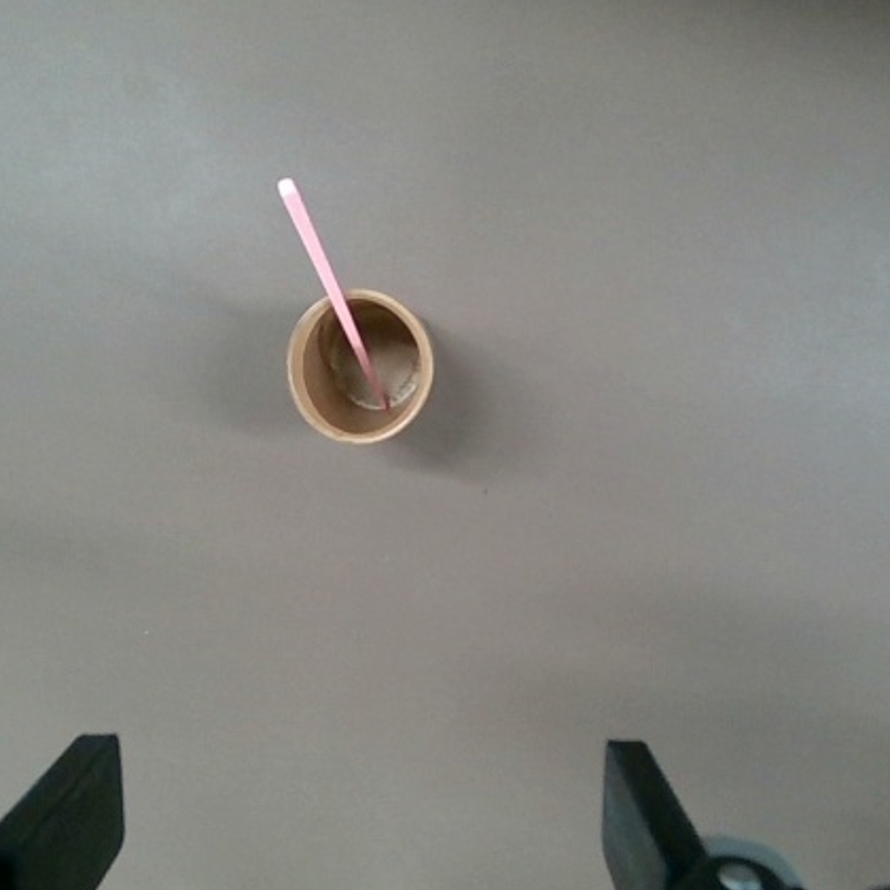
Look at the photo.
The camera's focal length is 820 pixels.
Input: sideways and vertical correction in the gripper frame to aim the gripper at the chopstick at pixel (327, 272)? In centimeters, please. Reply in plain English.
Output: To center the chopstick at pixel (327, 272) on the tool axis, the gripper moves 3.6 cm left and 12.5 cm up.
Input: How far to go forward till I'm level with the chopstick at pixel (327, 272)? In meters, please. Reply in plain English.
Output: To be level with the chopstick at pixel (327, 272), the gripper must still advance 0.268 m.
